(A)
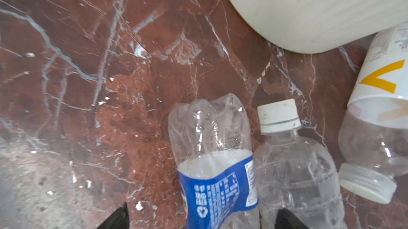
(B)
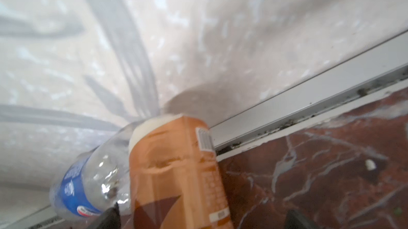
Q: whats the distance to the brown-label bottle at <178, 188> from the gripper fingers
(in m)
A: 0.024 metres
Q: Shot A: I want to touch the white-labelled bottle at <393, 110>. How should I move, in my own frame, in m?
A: right: 0.179 metres, up: 0.021 metres, forward: 0.081 metres
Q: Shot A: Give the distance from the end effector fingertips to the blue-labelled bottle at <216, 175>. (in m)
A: 0.026 metres
